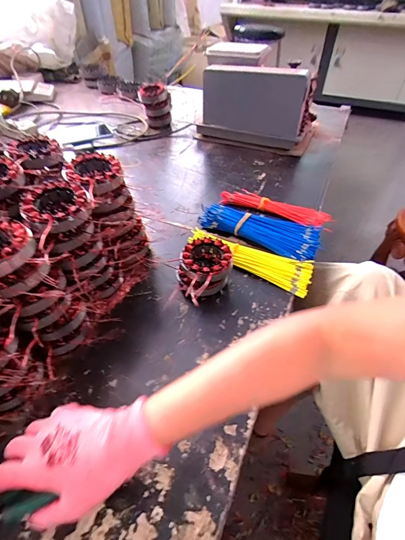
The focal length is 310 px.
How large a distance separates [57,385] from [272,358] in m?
0.309

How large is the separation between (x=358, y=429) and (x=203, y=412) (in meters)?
0.358

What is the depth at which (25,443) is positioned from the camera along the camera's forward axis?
0.990ft

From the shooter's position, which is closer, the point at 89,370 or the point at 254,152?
the point at 89,370

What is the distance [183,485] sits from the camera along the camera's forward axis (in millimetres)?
347

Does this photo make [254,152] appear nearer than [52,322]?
No

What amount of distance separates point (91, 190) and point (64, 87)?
1.250m

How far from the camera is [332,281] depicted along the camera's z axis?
0.596 meters

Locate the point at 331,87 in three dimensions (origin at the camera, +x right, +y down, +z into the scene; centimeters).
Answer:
(93.1, -131.9, 227.1)

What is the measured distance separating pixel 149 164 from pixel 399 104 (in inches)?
85.44

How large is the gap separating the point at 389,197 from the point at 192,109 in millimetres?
1121

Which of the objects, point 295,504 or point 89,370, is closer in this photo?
point 89,370

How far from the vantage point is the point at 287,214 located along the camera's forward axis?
694 mm

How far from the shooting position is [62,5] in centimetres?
141.8

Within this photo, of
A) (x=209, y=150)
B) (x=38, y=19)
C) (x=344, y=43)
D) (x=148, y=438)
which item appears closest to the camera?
(x=148, y=438)

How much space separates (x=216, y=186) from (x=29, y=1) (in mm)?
1444

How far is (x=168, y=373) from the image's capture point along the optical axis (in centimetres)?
44.8

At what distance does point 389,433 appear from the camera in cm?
44.9

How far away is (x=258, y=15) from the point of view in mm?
2067

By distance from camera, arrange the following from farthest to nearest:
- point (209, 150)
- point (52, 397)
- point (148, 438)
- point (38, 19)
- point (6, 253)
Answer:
point (38, 19) → point (209, 150) → point (52, 397) → point (6, 253) → point (148, 438)

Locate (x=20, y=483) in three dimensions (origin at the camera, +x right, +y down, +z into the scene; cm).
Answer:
(-15.9, 18.6, 27.5)

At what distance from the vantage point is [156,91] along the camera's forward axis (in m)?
0.966

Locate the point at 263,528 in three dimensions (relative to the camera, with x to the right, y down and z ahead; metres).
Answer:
(0.145, 0.613, 0.747)
